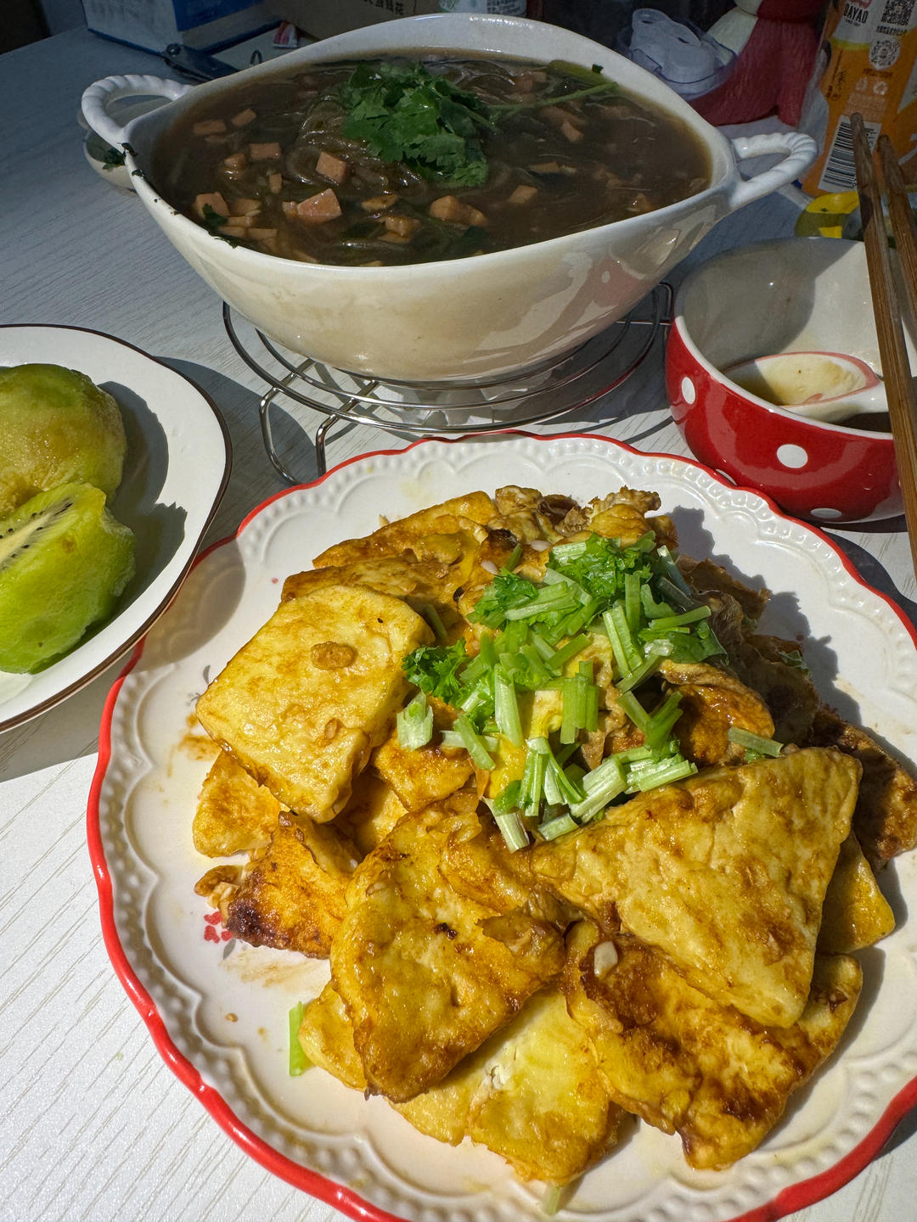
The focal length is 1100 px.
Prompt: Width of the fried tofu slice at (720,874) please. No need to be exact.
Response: approximately 3 inches

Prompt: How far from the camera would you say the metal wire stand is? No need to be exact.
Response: approximately 17 inches

